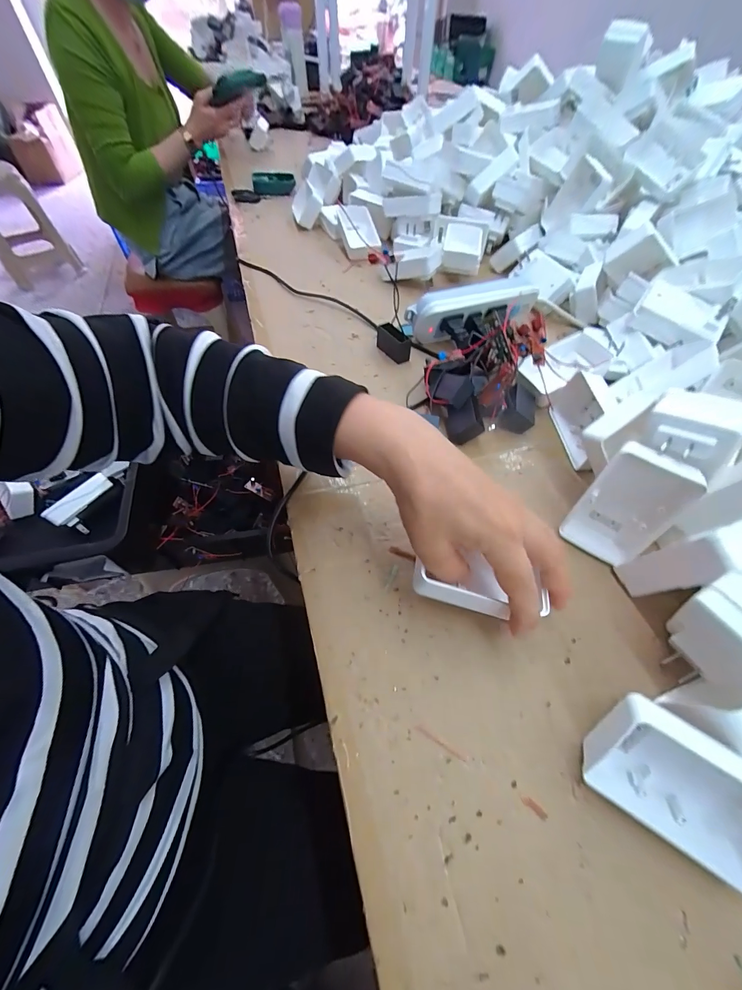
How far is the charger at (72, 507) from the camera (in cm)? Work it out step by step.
Opposite edges: (100, 472), (69, 528)
Actual size ~ 9.0 cm
Size in pixels = sqrt((100 - 69)**2 + (528 - 472)**2) = 64 px
Focal length ~ 350 px
Distance = focal length * actual size / size in pixels = 350 * 9.0 / 64 = 49.2 cm
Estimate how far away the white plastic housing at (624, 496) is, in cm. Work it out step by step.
Opposite edges: (582, 551), (673, 459)
Actual size ~ 9.9 cm
Size in pixels = sqrt((673 - 582)**2 + (551 - 459)**2) = 129 px
Distance = focal length * actual size / size in pixels = 350 * 9.9 / 129 = 26.9 cm
